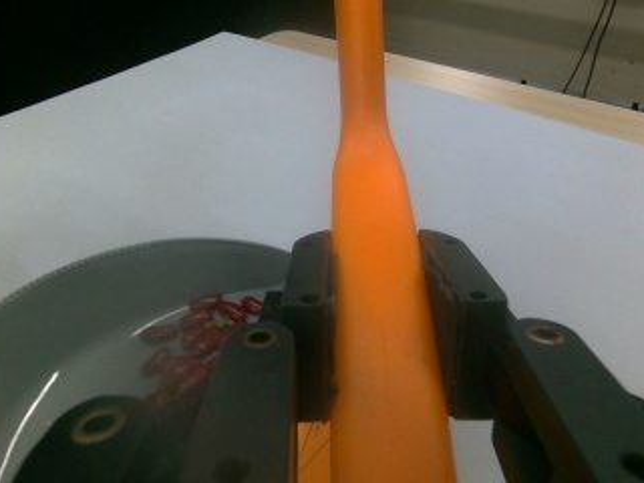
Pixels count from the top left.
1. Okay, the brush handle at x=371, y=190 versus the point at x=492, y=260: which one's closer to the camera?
brush handle at x=371, y=190
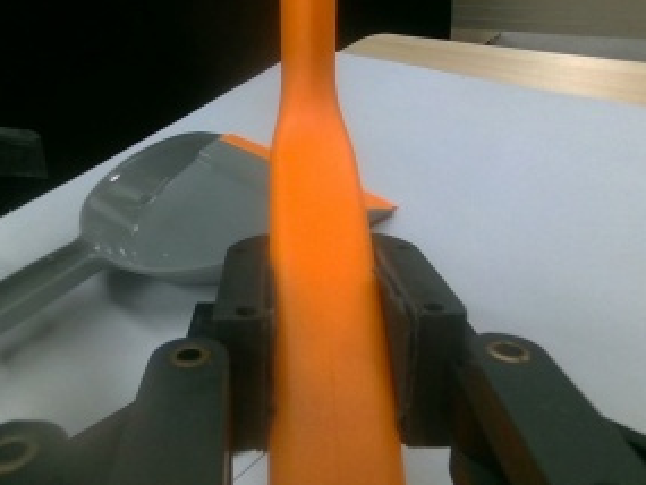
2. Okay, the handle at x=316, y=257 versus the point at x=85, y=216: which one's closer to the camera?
handle at x=316, y=257
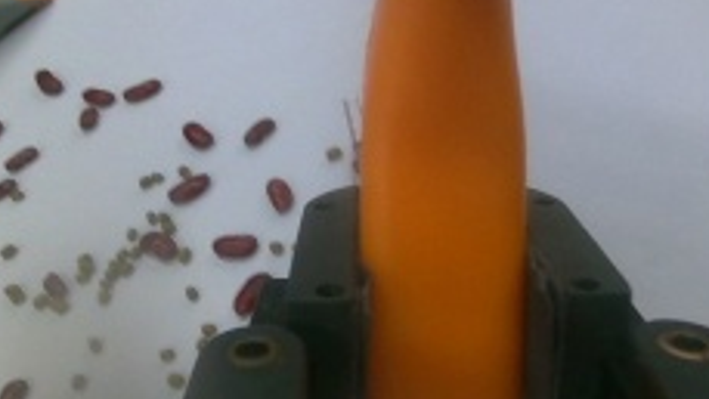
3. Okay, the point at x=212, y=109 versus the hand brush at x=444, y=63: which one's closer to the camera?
hand brush at x=444, y=63
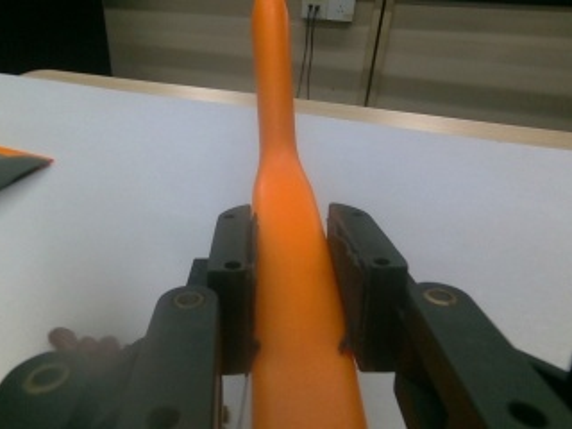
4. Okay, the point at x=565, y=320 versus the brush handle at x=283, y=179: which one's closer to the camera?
brush handle at x=283, y=179
